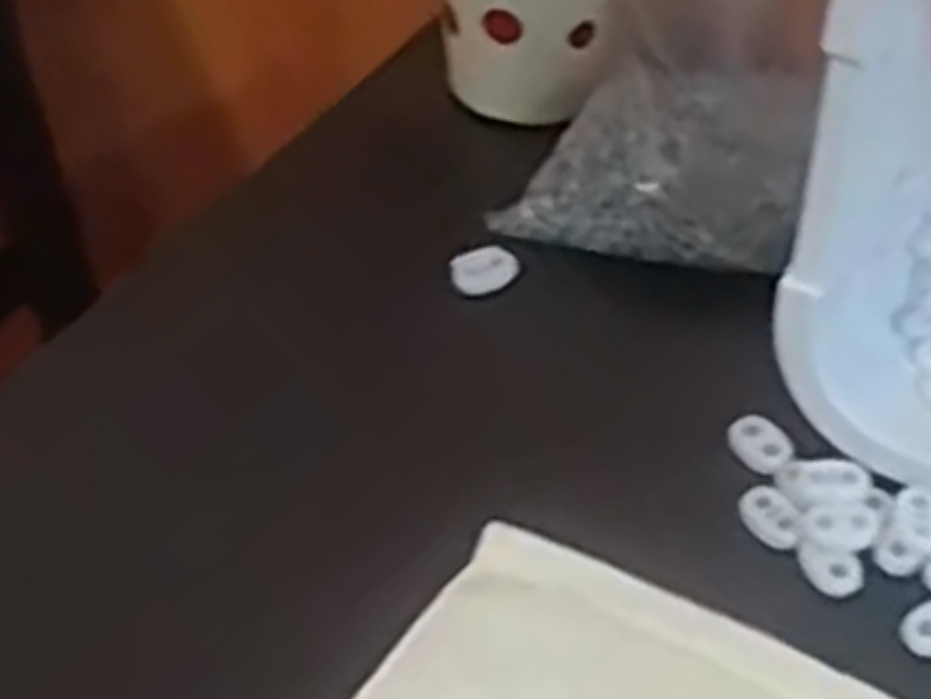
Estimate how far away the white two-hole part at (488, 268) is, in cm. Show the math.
Opposite edges: (448, 272), (520, 272)
Actual size: about 2.6 cm
Size in the image = 520 - 448 = 72 px
Focal length: about 1550 px
Distance = focal length * actual size / size in the image = 1550 * 2.6 / 72 = 56.0 cm
